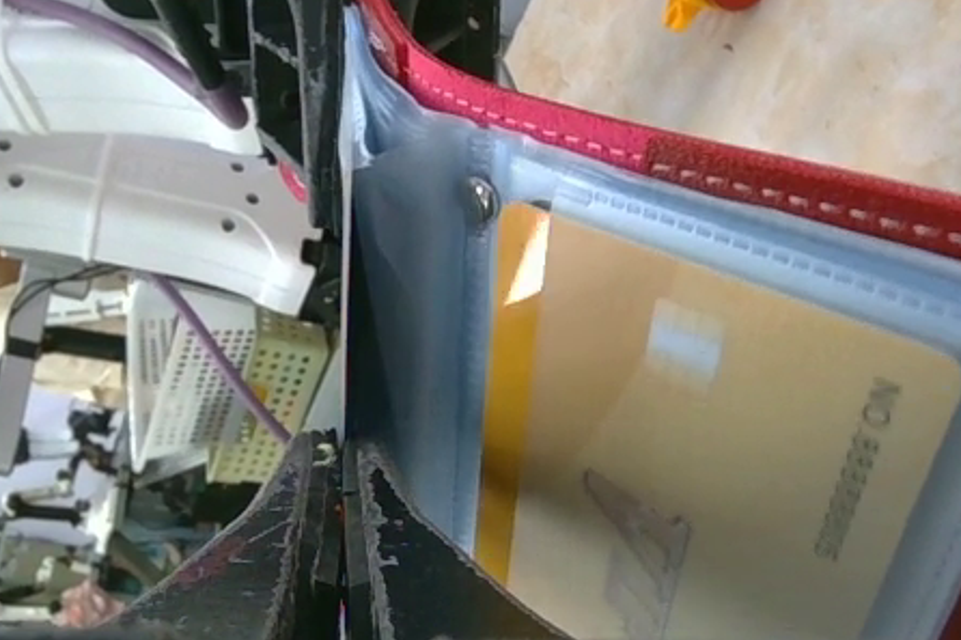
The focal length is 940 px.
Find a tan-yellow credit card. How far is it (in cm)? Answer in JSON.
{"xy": [716, 419], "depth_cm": 12.3}
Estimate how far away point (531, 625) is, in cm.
7.8
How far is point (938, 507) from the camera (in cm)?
10.9
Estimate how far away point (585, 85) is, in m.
0.566
